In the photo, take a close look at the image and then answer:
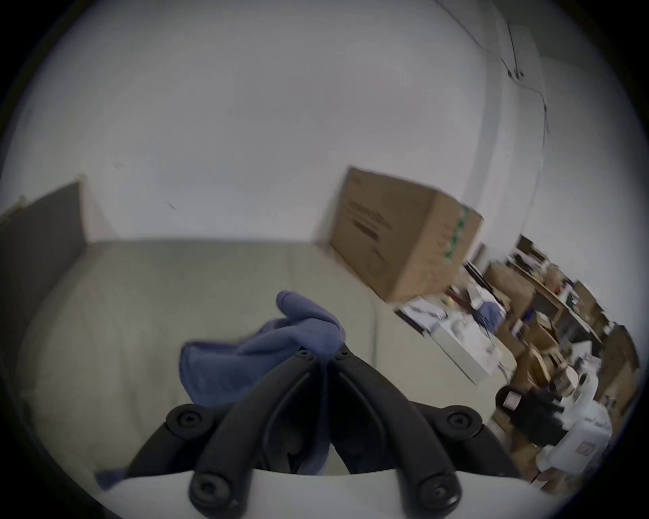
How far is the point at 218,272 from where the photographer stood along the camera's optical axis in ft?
2.160

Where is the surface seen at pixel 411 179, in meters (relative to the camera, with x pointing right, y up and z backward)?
(0.629, 0.591, -1.226)

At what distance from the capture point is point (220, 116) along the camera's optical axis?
62.4 centimetres

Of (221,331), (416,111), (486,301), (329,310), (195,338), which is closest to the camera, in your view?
(195,338)

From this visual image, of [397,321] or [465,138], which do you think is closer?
[397,321]

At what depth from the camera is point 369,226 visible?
872mm

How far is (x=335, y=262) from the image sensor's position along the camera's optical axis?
97.9 centimetres

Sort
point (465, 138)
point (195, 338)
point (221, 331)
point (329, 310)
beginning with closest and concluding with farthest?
1. point (195, 338)
2. point (221, 331)
3. point (329, 310)
4. point (465, 138)

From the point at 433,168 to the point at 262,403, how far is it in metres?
1.676

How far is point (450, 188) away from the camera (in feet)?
4.708

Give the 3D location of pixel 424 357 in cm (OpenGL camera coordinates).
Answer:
(32.0, -31.1, -51.3)

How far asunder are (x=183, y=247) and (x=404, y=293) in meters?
1.011

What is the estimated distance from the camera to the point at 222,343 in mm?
399

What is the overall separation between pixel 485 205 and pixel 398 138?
173.9cm

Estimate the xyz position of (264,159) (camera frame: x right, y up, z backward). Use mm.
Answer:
(-295, 490, -821)

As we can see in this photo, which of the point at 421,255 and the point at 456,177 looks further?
the point at 456,177

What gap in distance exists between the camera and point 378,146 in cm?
101.5

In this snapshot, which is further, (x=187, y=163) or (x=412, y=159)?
(x=412, y=159)

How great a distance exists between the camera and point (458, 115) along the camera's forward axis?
1063 mm

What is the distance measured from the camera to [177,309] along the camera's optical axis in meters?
0.440

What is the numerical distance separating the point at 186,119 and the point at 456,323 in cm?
142.6

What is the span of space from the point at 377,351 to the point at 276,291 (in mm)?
388

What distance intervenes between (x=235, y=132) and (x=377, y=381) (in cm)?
99.7
